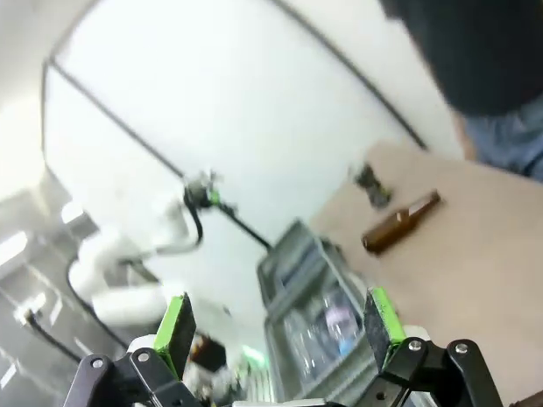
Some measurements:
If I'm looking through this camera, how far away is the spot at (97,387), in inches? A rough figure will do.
3 inches
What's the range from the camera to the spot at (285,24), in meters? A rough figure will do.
1.32 meters
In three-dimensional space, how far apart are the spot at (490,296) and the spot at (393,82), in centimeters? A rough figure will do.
127 centimeters
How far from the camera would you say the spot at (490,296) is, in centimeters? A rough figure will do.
37 centimeters
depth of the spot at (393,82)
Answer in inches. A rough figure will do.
55 inches
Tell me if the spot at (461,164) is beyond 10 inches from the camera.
yes
